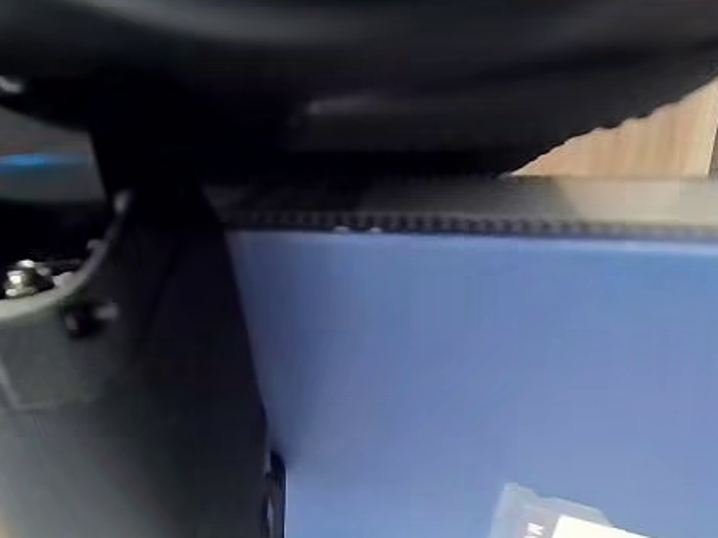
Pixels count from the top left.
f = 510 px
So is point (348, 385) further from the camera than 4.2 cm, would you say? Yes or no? yes
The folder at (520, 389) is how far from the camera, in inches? 3.5 in
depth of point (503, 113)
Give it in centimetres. 6.5 cm
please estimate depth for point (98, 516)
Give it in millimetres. 60 mm
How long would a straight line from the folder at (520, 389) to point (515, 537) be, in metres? 0.042 m
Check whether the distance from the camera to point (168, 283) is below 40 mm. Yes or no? no
